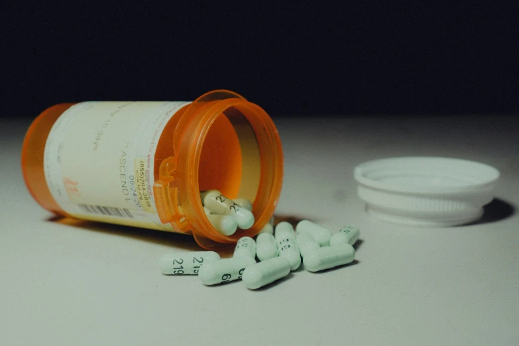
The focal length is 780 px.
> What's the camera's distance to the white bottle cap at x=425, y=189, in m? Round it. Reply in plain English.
From the viewpoint of this photo, the white bottle cap at x=425, y=189 is 0.21m away.
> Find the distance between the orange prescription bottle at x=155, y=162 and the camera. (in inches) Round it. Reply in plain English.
In this image, the depth of the orange prescription bottle at x=155, y=162 is roughly 7in.
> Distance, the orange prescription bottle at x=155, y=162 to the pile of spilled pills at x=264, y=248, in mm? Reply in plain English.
Between the orange prescription bottle at x=155, y=162 and the pile of spilled pills at x=264, y=248, the distance is 34mm.
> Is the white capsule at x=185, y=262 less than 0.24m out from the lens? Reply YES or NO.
YES.
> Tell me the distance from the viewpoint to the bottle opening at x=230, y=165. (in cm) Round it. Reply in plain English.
The estimated depth of the bottle opening at x=230, y=165 from the camera is 22cm.
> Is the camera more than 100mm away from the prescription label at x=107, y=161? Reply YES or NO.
YES.
